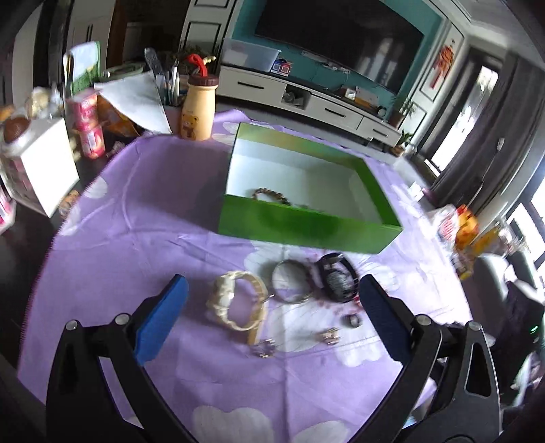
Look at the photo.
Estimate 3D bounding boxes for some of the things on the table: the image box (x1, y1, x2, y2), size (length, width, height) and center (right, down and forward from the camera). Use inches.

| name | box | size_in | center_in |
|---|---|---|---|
| ring | [207, 271, 269, 345] | [2.6, 2.3, 1.5] | [-1.3, 3.3, 7.9] |

